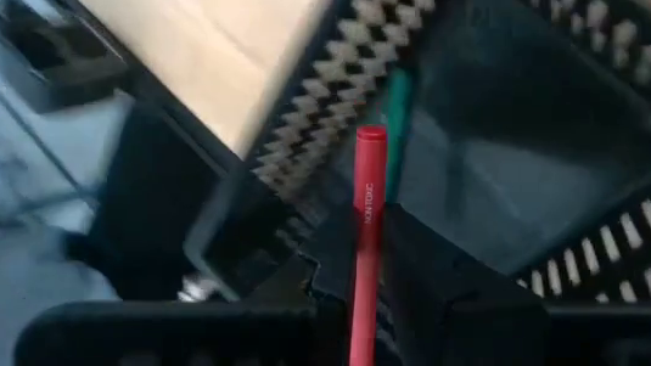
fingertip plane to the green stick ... 5 centimeters.
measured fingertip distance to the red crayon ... 1 centimeter.
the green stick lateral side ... Right.
